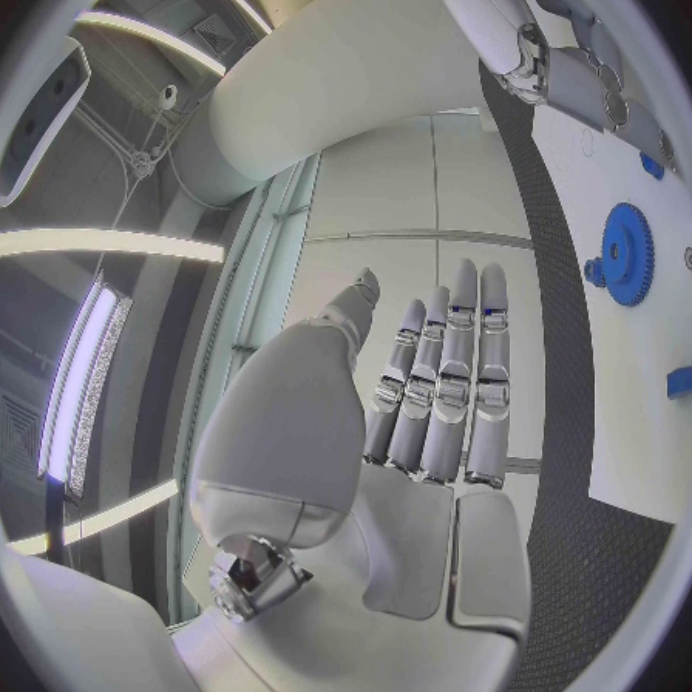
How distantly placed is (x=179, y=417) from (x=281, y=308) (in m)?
1.027

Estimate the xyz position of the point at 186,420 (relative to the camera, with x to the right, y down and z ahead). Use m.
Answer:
(-1.169, 0.445, 1.246)

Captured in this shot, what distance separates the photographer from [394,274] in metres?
1.108

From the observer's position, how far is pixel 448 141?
1.167 metres

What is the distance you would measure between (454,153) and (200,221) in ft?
7.139

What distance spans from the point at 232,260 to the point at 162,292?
2.128 feet

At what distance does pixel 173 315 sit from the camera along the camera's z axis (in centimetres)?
137.8

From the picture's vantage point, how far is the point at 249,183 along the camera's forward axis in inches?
56.49

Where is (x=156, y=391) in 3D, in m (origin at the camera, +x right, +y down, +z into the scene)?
(-1.492, 0.296, 1.250)

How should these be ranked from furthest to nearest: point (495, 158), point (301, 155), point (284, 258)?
1. point (284, 258)
2. point (301, 155)
3. point (495, 158)

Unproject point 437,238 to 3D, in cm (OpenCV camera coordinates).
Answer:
(51.6, -48.1, 106.0)

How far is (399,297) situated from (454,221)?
0.503 meters

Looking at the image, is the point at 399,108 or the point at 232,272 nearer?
the point at 399,108

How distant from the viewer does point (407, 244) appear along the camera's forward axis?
111.8 centimetres

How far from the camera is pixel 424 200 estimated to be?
1134 millimetres

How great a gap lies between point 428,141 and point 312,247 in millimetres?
1102

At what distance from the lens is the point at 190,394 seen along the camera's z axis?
1.279 metres

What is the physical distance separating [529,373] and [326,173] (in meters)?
1.811

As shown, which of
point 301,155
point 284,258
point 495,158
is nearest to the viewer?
point 495,158

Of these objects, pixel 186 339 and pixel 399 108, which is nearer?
pixel 399 108

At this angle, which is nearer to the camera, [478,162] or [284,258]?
[478,162]

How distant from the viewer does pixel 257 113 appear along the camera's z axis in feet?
3.153

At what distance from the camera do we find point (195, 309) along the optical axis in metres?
1.440
